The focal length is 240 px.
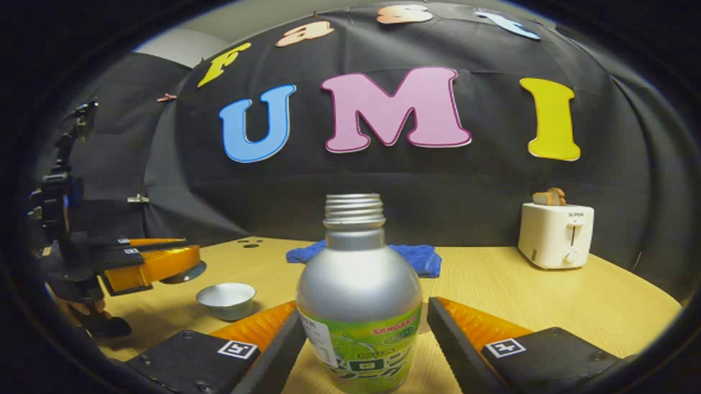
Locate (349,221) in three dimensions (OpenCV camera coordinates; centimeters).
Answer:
(-0.1, 1.3, 10.7)

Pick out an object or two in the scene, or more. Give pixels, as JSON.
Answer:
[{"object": "white teacup", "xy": [226, 300]}, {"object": "lid", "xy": [188, 271]}, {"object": "silver water bottle", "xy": [359, 299]}]

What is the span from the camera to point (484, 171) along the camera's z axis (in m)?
0.516

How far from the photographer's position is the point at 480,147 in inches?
19.82

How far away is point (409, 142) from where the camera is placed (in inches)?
21.82

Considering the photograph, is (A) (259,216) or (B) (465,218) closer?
(B) (465,218)

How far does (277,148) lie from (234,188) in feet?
0.643

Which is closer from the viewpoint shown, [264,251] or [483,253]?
[483,253]

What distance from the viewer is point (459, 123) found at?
1.652ft

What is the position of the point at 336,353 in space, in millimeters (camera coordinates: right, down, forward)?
(-9, 92, 93)

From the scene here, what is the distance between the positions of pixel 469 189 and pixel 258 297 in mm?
557

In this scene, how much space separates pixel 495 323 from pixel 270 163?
27.55 inches

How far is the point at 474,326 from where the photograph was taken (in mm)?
85

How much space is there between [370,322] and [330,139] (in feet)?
1.893

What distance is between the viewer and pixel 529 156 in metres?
0.462

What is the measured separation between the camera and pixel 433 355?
0.547 ft

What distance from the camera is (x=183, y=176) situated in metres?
0.601
